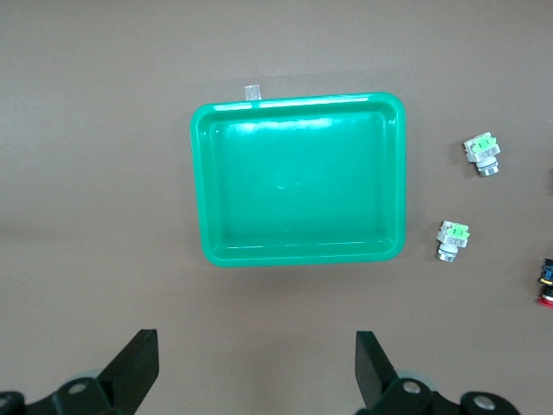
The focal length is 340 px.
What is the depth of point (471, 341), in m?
0.606
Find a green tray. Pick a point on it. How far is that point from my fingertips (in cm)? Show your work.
Where the fingertips would meet: pixel (258, 337), depth ≈ 16.4 cm
Green tray: pixel (297, 177), depth ≈ 56.3 cm
Ahead = object depth - fingertip depth = 56.3 - 16.4 = 39.9 cm
Right of the fingertips ≈ 4.1 cm
Down from the fingertips ≈ -11.8 cm
Straight-line distance = sqrt(ahead^2 + right^2 + down^2) = sqrt(39.9^2 + 4.1^2 + (-11.8)^2) = 41.8 cm
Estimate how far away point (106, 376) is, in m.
0.115
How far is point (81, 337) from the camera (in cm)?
64.6
